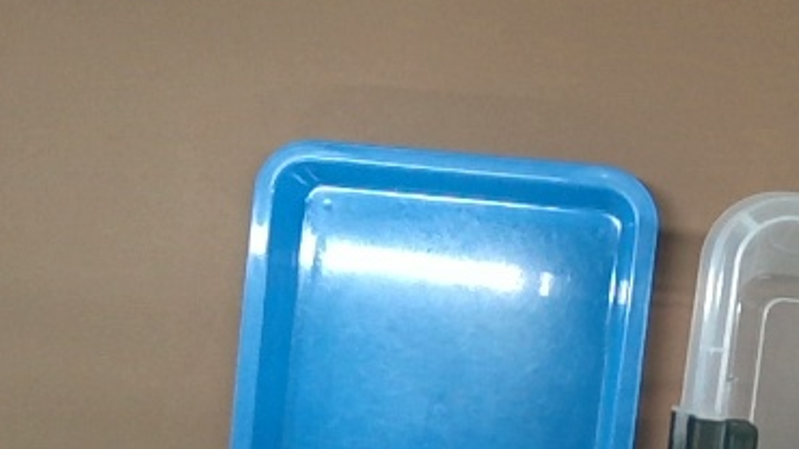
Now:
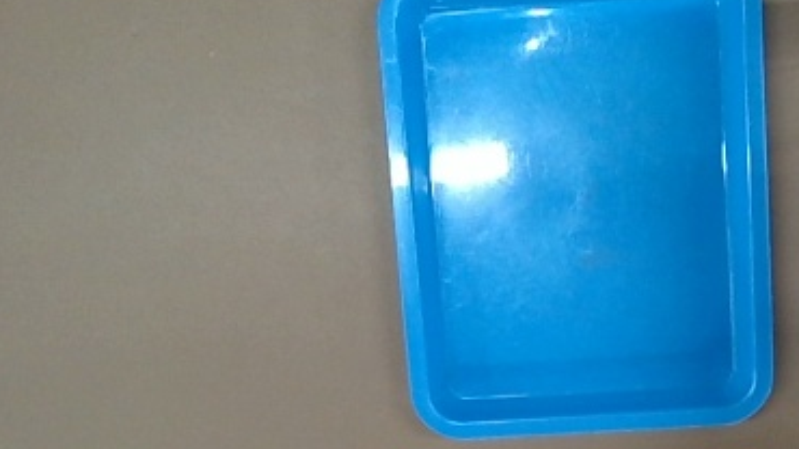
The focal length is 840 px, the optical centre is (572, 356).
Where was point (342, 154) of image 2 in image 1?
[207, 309]
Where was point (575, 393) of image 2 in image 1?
out of view
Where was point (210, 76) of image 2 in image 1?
[94, 207]
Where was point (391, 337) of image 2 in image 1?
out of view
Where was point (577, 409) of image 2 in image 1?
out of view
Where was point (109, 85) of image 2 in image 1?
out of view
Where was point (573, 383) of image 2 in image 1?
out of view
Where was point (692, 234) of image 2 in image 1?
out of view
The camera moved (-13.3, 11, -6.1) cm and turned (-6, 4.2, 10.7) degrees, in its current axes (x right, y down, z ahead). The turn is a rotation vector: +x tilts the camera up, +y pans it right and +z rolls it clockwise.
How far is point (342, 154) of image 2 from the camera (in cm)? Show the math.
Match in image 1: (207, 309)
Lens distortion: small
Corrected for the turn = (207, 309) rotated by (6, -4.2, -10.7) degrees = (118, 295)
Disparity in x = 118 − 342 = -224 px
Pixels from centre = 118 − 572 = -454 px
Depth = (focal length × move right − pixels from centre × move ahead) ÷ disparity = (840 × (-13.3) − (-454) × (-6.1)) ÷ (-224) = (-11172 − 2769.4) ÷ (-224) = -13941.4 ÷ (-224) = 62.2 cm
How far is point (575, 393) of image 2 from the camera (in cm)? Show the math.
Match in image 1: out of view, so can't triangulate
Depth by eye ≈ 63.9 cm
